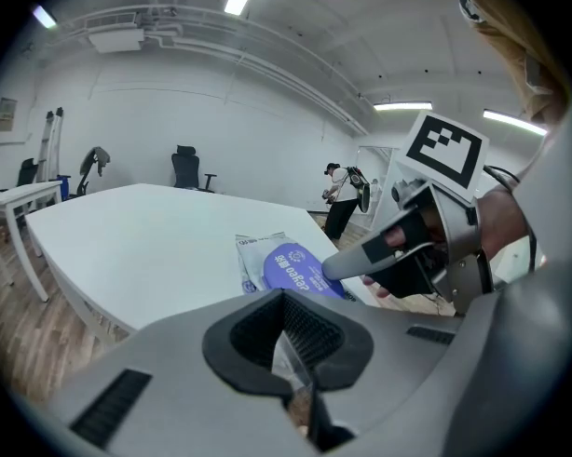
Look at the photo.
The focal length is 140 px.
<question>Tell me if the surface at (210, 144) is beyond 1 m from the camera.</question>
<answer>yes</answer>
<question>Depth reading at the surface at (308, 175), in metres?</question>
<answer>3.42 m</answer>
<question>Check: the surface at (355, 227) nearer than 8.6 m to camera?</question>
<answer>yes</answer>
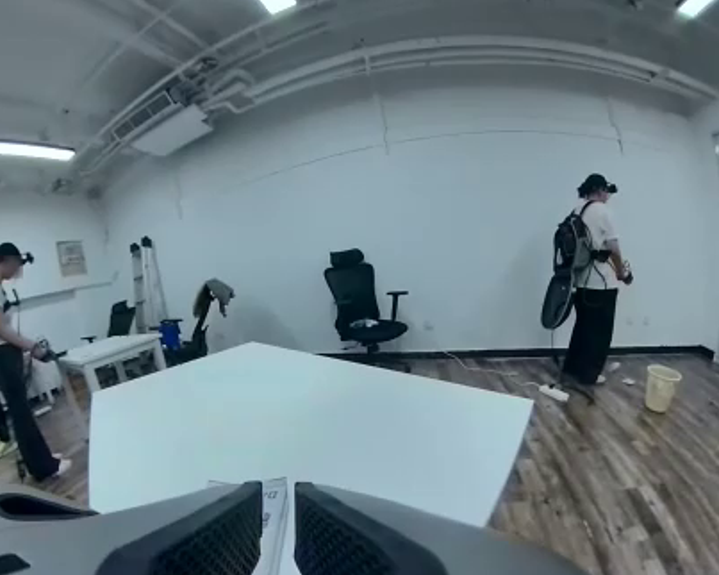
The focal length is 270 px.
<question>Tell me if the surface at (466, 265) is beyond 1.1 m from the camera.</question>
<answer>yes</answer>
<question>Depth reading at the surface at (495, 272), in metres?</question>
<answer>2.58 m</answer>
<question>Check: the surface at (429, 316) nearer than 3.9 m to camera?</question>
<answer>yes</answer>
